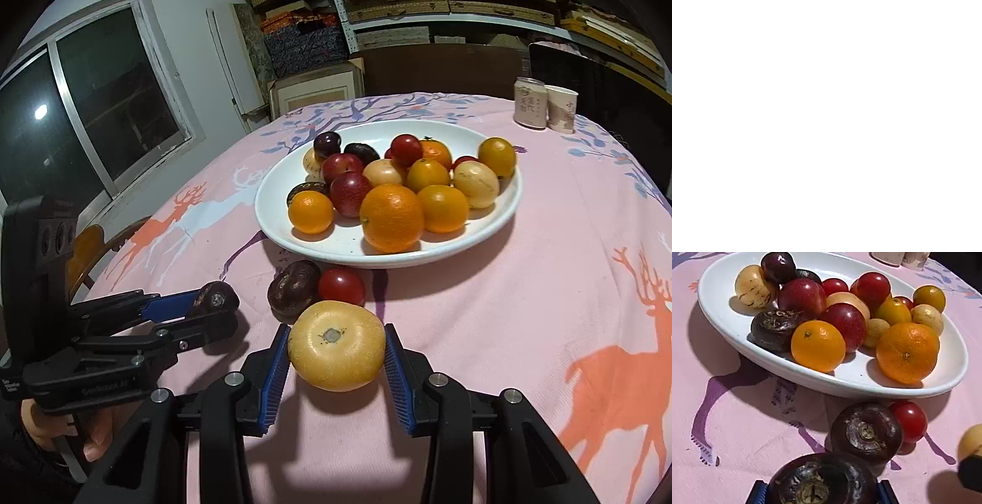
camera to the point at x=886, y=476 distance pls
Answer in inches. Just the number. 6.3
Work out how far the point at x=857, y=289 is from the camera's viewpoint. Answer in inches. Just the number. 9.9
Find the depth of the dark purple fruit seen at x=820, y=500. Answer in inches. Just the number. 3.9
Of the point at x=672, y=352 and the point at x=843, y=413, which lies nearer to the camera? point at x=843, y=413
